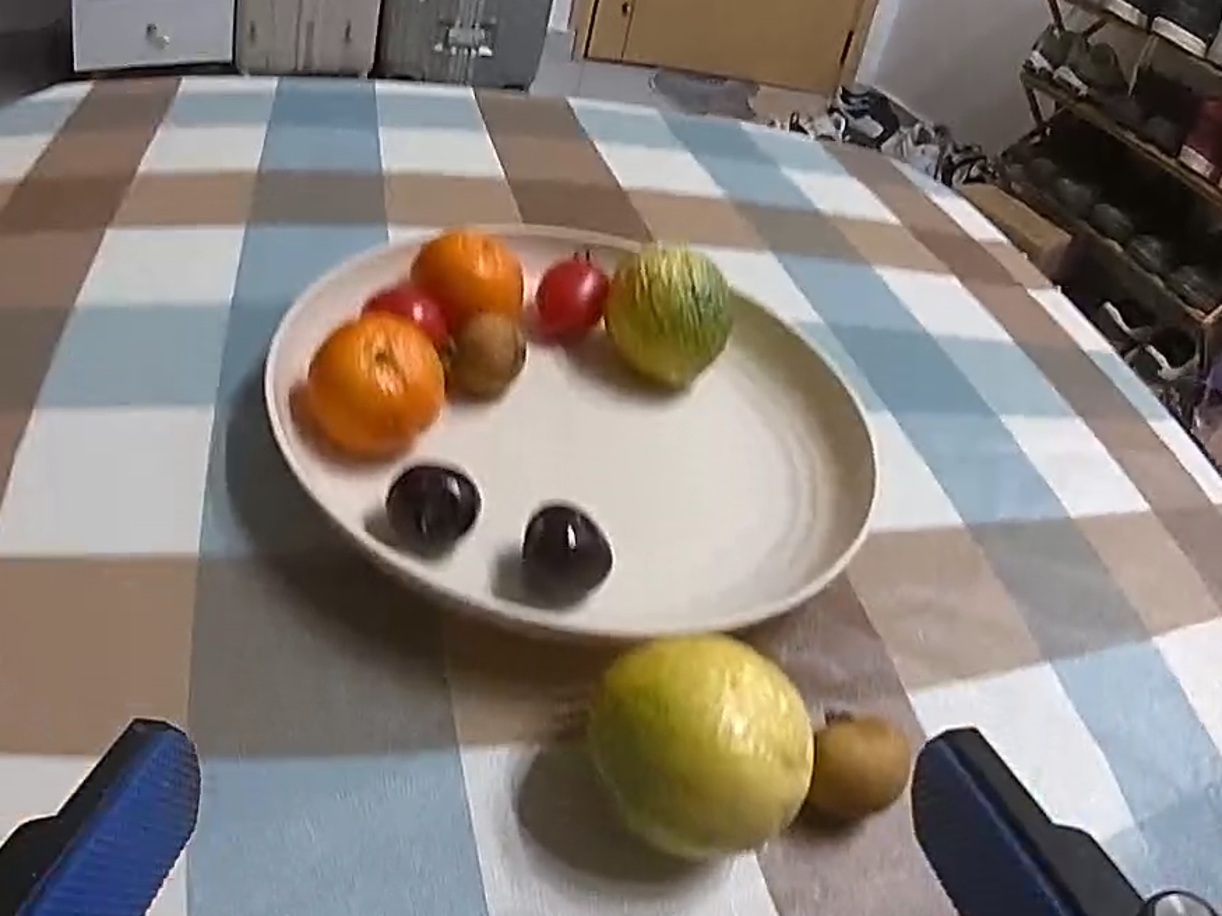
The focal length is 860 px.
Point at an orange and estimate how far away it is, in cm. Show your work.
Pixel: (379, 376)
Endpoints: (320, 433), (426, 338)
Size in the image = √((426 − 320)² + (433 − 338)²) = 142 px
Physical size ≈ 4.3 cm
Depth = focal length × physical size / size in the image = 860 × 4.3 / 142 = 26.0 cm
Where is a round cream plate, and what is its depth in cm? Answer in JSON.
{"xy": [728, 490], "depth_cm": 28.5}
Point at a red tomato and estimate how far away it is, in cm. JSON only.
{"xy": [573, 288], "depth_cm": 32.0}
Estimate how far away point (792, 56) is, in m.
2.450
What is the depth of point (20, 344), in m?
0.280
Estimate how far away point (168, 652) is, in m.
0.204
